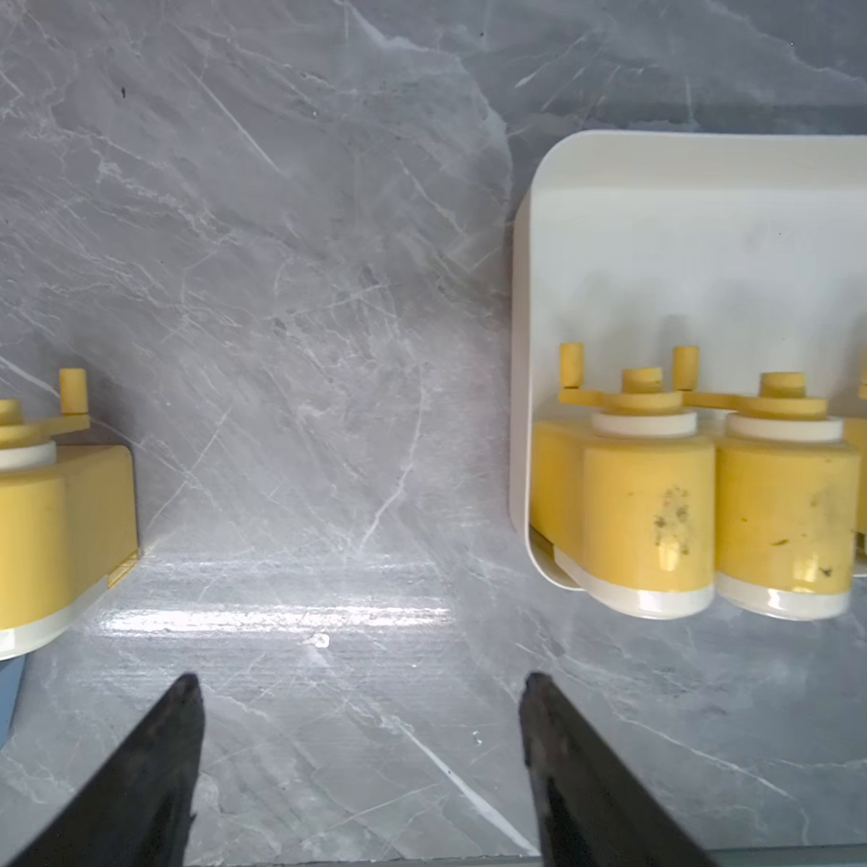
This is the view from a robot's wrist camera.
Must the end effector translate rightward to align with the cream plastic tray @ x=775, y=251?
yep
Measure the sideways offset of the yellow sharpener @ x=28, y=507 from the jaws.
left by 120 millimeters
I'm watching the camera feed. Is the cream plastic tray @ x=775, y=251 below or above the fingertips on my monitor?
above
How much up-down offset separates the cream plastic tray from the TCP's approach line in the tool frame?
up by 50 millimeters
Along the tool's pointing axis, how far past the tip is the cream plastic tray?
201 millimeters
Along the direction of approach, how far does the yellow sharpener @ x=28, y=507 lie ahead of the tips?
79 millimeters
